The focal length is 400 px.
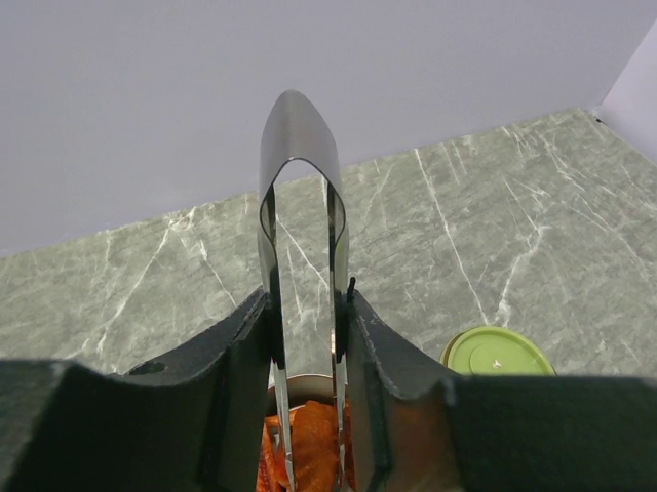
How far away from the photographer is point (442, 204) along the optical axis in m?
0.533

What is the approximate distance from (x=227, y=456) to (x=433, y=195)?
502mm

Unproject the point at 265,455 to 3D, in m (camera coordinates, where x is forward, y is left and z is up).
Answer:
(0.301, 0.047, -0.156)

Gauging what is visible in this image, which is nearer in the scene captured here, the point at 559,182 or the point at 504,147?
the point at 559,182

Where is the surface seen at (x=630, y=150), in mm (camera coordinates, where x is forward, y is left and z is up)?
(616, -471, 153)

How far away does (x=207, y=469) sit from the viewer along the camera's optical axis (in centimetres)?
7.2

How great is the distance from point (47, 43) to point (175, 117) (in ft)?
0.398

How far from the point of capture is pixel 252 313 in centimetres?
11.4

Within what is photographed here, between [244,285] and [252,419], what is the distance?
13.78 inches

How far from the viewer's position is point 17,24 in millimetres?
314

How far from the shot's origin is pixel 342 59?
0.447 m

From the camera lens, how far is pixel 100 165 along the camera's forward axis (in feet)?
1.414

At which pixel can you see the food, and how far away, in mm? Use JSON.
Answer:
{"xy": [313, 451], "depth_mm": 302}

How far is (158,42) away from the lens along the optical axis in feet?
1.187

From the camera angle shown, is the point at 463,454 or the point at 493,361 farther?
the point at 493,361

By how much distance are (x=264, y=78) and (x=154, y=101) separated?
115mm

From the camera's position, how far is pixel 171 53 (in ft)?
1.225

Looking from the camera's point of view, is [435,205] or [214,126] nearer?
[214,126]
